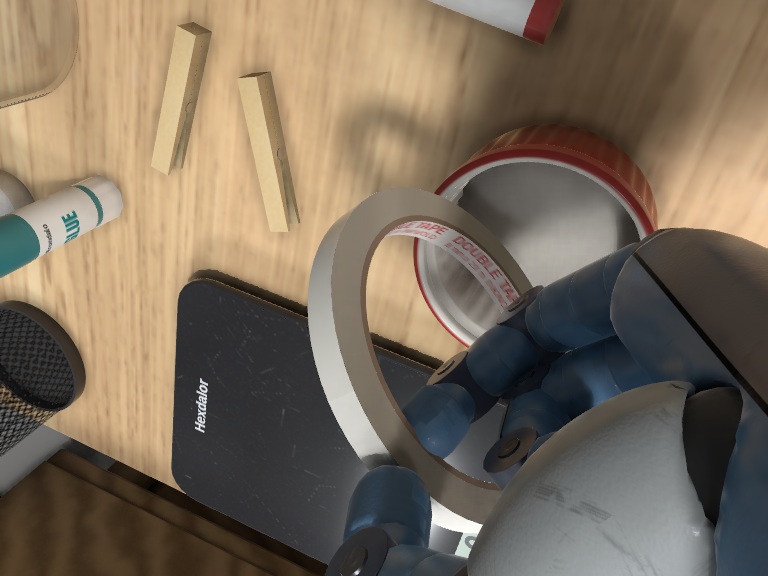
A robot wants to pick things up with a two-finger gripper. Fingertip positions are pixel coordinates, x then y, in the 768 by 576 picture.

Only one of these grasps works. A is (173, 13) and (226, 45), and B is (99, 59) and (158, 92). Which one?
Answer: A

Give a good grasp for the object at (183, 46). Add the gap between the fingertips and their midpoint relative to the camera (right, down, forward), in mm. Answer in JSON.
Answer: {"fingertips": [[155, 84], [215, 117]], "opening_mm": 34, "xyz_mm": [-95, -89, 326]}

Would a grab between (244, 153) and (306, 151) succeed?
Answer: Yes

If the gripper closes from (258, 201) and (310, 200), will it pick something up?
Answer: Yes

